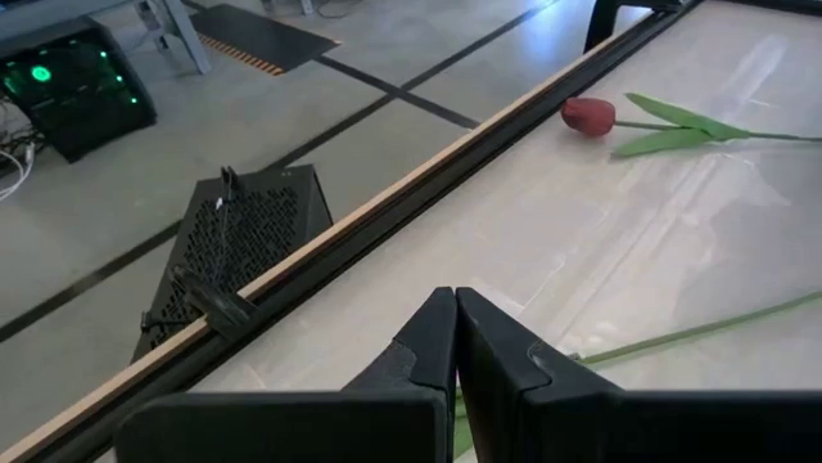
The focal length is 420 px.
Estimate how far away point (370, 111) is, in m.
2.030
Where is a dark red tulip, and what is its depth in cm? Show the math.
Pixel: (590, 117)
Edges: (563, 118), (615, 118)
Span in the image = 615 - 563 = 52 px
Real span ≈ 4.6 cm
Distance = focal length · real span / span in the image = 420 · 4.6 / 52 = 37.2 cm
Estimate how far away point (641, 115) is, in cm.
40.2
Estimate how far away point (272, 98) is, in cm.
221.3
